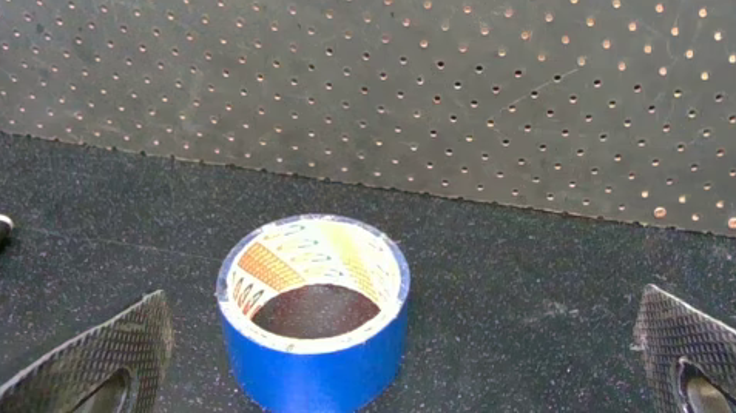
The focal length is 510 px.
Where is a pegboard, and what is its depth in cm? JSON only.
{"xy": [587, 40], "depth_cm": 31.9}
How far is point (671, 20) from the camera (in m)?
0.306
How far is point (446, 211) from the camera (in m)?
0.371
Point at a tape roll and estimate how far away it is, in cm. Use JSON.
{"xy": [323, 253], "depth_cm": 28.5}
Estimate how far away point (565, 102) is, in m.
0.339
